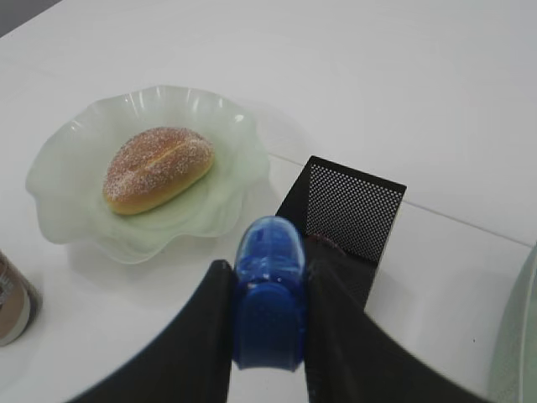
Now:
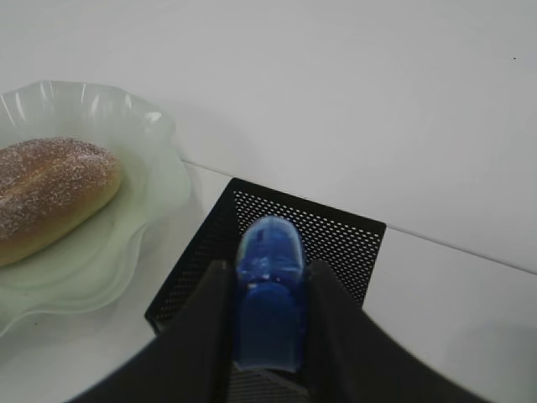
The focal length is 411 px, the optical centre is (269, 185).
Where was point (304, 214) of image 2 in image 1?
[355, 180]
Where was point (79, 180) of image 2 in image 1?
[193, 156]
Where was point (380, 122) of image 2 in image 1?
[405, 128]
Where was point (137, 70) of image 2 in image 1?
[216, 78]
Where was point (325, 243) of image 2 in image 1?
[366, 200]
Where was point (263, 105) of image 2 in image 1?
[315, 110]
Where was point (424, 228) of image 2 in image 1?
[433, 206]
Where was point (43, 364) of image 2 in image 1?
[170, 275]
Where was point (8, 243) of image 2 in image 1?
[147, 196]
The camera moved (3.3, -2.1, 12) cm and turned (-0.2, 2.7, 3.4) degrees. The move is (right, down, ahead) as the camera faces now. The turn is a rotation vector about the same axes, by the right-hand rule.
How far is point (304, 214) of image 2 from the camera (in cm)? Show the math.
In image 1: (355, 180)
Lens distortion: small
With the camera's turn undone = (355, 180) rotated by (0.2, -2.7, -3.4) degrees = (334, 174)
Parallax in y = 174 - 214 = -40 px
Pixels from centre = 174 - 185 = -11 px
Depth = (focal length * move down - pixels from centre * move ahead) / parallax = (411 * (-2.1) - (-11) * 12) / (-40) = (-863.1 - (-132)) / (-40) = -731.1 / (-40) = 18.3 cm
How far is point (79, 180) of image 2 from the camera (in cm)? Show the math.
In image 1: (193, 156)
Lens distortion: small
With the camera's turn undone = (193, 156) rotated by (0.2, -2.7, -3.4) degrees = (171, 159)
Parallax in x = 171 - 79 = 92 px
Pixels from centre = 171 - 269 = -98 px
Depth = (focal length * move right - pixels from centre * move ahead) / parallax = (411 * 3.3 - (-98) * 12) / 92 = (1356.3 - (-1176)) / 92 = 2532.3 / 92 = 27.5 cm
